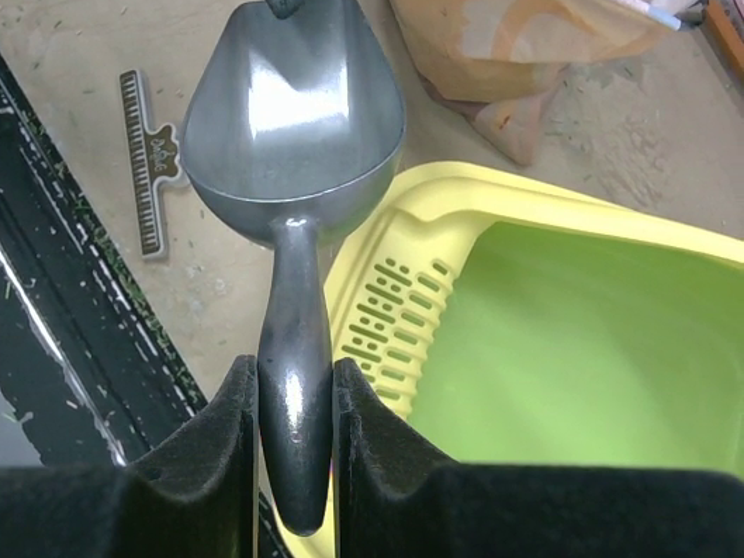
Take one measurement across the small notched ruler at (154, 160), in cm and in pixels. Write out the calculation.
Physical size ≈ 14.3 cm
Endpoints: (144, 76), (167, 254)
Size in the image = √((167 - 144)² + (254 - 76)²) = 179 px
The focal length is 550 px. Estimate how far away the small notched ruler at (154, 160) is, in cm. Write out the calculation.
Distance from the camera = focal length × physical size / size in the image = 550 × 14.3 / 179 = 43.9 cm
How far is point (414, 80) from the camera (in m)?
0.442
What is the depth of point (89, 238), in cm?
41.9
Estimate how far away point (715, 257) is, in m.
0.293
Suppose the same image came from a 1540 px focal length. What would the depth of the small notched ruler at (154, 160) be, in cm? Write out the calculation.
Distance from the camera = focal length × physical size / size in the image = 1540 × 14.3 / 179 = 123.0 cm
